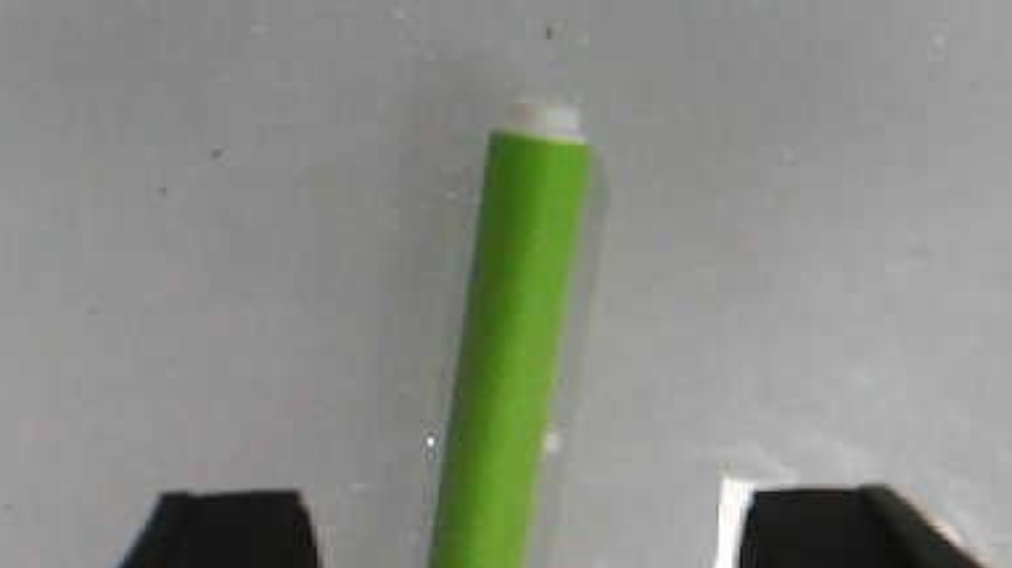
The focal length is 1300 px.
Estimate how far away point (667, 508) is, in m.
0.22
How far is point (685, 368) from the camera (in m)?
0.22
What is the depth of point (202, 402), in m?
0.23
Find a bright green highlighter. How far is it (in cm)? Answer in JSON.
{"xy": [537, 154], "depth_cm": 19.9}
